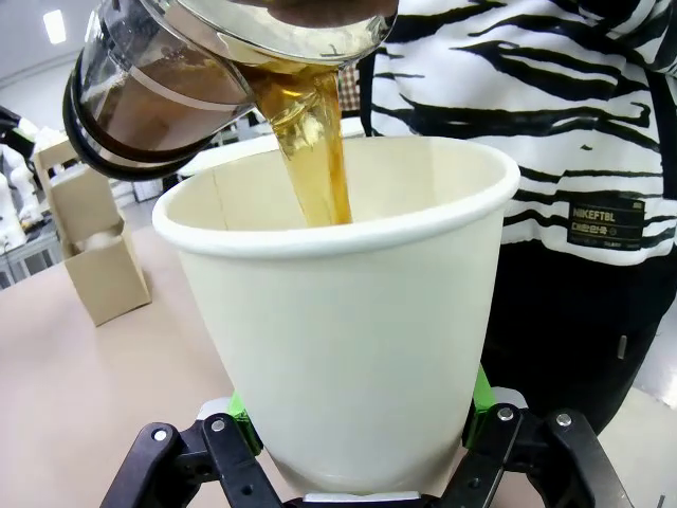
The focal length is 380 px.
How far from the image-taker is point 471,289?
70mm

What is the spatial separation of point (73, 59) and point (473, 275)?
21.888 ft

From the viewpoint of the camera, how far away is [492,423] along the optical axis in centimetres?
9.0

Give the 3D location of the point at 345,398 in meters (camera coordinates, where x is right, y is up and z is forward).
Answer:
(0.001, -0.026, 0.072)

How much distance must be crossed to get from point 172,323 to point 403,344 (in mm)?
376

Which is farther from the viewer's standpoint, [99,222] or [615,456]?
[615,456]

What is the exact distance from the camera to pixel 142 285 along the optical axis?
1.397 feet

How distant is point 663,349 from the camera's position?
125.3cm

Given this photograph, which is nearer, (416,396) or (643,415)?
(416,396)

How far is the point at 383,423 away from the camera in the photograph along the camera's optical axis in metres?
0.077

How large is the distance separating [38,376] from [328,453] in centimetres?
40.8

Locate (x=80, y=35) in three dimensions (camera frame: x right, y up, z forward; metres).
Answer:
(-3.475, 3.079, 3.656)

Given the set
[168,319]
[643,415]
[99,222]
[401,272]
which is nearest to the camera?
[401,272]

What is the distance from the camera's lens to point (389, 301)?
0.061 metres

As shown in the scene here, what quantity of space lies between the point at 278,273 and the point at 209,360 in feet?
0.963

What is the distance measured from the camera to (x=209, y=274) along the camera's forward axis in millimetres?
64

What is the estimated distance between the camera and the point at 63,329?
1.319 ft
